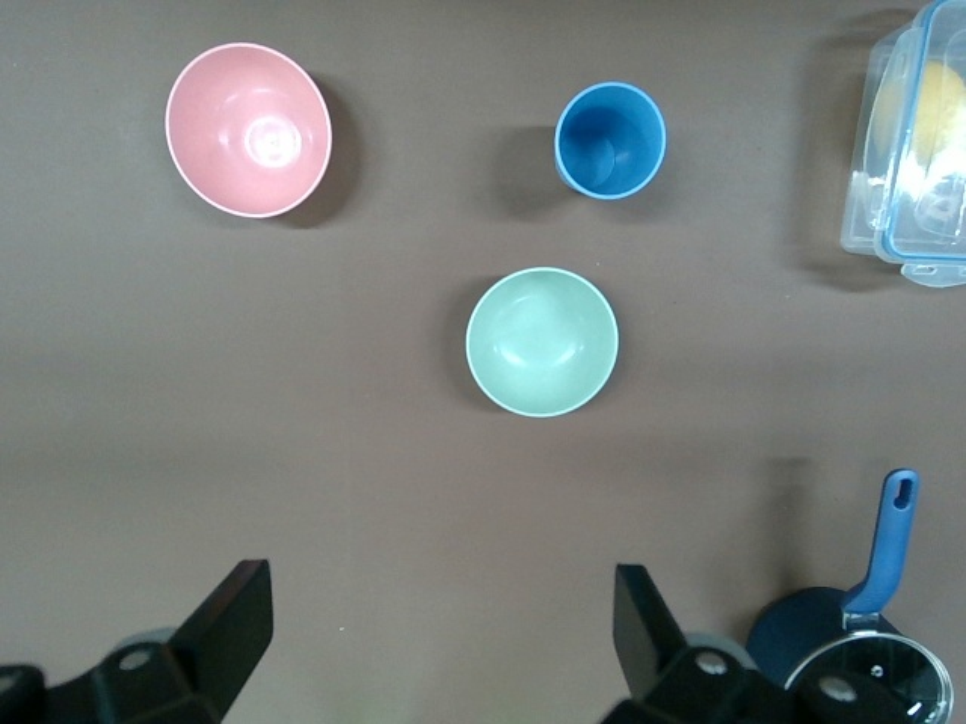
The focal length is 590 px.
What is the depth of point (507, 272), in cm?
55.8
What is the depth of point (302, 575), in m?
0.62
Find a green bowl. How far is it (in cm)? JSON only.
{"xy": [541, 332], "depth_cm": 56.7}
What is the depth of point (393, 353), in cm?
57.3
